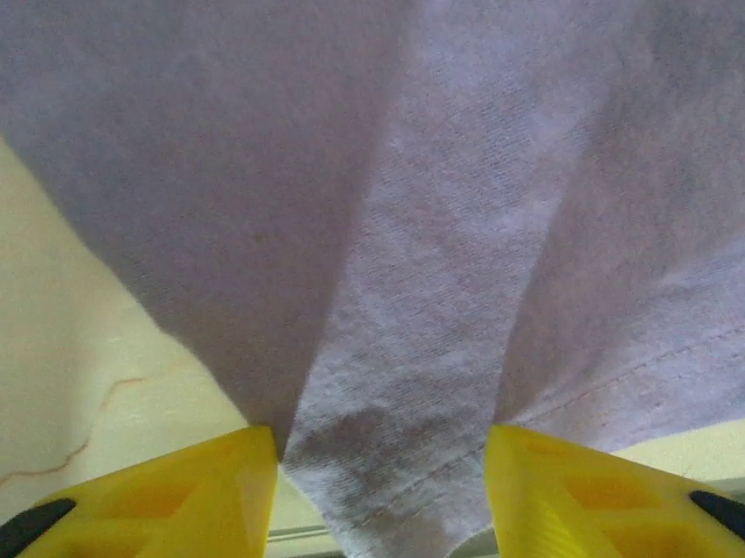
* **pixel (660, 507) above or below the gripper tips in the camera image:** Below.
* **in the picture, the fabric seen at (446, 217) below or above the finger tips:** Above.
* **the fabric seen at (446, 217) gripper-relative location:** Right 12mm, then up 46mm, then forward 10mm.
